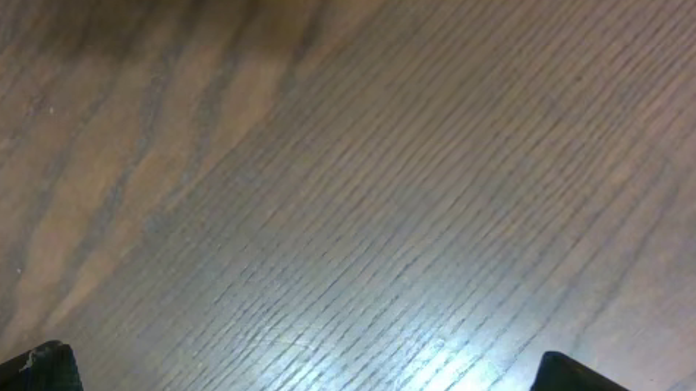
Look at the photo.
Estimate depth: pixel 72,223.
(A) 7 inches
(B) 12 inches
(A)
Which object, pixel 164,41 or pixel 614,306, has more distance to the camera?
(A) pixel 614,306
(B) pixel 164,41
(A)
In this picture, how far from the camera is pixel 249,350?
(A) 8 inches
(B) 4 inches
(A)
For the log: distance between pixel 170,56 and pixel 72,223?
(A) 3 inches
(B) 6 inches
(A)
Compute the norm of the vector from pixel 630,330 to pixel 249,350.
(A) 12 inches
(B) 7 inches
(B)
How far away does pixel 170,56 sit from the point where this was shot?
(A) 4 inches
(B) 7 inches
(B)
